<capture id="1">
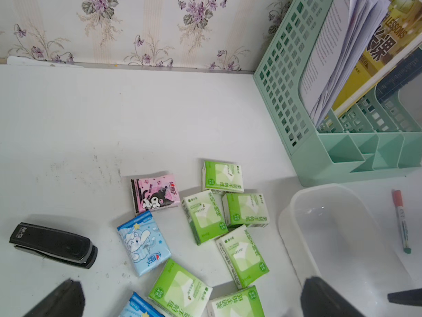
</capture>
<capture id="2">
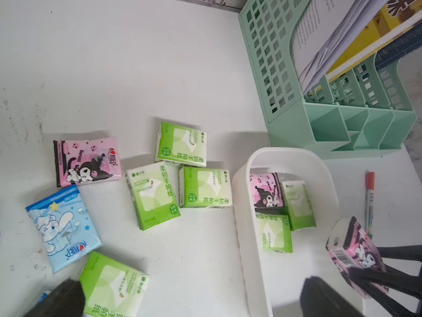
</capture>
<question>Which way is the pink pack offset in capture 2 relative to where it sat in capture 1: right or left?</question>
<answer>left</answer>
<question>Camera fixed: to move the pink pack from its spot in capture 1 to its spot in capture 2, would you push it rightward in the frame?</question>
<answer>no</answer>
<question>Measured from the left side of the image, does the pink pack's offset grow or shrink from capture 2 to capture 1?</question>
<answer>grow</answer>
